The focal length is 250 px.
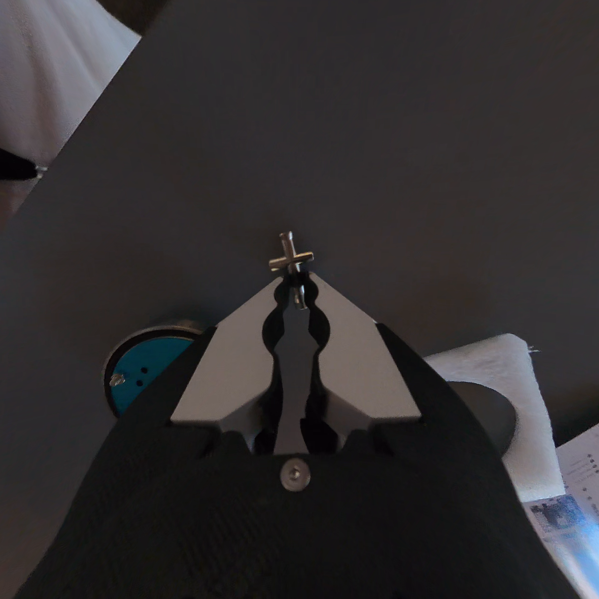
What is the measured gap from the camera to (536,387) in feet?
0.51

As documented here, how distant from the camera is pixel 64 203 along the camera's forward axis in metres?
0.14

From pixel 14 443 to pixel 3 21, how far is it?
28.4 cm

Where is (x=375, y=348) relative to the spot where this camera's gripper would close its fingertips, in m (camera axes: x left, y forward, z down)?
(-0.027, -0.068, 0.030)

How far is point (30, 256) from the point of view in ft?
0.50

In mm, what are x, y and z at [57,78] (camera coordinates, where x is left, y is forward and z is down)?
(150, 155, -137)

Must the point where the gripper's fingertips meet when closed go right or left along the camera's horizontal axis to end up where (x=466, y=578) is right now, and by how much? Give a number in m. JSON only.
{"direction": "right", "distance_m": 0.027}

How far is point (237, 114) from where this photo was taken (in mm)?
128

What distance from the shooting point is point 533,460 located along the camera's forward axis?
0.17m

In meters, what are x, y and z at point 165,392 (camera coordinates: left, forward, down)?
(0.038, 0.071, 0.026)

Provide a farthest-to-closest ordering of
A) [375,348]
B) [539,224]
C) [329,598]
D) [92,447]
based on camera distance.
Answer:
[92,447] → [539,224] → [375,348] → [329,598]

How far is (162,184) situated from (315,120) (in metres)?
0.09

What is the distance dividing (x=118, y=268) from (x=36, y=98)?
0.379 ft

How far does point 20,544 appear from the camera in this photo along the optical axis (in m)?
0.24

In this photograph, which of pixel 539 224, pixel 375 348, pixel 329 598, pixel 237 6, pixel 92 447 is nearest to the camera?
pixel 329 598

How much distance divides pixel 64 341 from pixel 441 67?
0.892 ft

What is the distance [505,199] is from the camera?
0.14 meters

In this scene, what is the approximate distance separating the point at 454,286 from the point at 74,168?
228mm

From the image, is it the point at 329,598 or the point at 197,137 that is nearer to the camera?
the point at 329,598

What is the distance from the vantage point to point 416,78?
0.12m

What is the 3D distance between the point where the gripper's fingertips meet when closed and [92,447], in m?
0.21

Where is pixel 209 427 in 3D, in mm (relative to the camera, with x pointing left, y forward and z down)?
(23, 63, 32)

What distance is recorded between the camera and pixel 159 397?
70 millimetres

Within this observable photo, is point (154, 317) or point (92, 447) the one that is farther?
point (92, 447)

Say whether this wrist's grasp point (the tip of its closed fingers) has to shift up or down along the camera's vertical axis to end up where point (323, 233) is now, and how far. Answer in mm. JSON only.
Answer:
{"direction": "up", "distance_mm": 25}

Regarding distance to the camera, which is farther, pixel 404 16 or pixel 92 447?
pixel 92 447

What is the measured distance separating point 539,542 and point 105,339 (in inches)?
8.47
